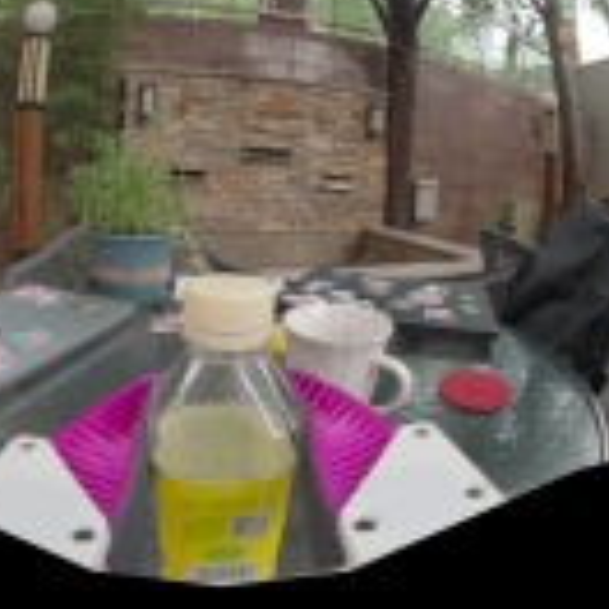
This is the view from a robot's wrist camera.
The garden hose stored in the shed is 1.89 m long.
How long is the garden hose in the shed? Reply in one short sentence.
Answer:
The garden hose is 1.89 m long.
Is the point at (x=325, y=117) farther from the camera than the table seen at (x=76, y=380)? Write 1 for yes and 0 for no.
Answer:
1
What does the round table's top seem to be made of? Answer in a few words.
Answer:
Textured glass
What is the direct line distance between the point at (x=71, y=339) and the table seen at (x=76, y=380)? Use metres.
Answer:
0.07 m
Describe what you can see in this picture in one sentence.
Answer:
A bottle with a cream cap and a yellow label sits between the magenta and white gripper fingers, with a glass table holding a white mug, a potted plant and sticker-covered items behind it, in an outdoor area backed by a stone wall and trees.
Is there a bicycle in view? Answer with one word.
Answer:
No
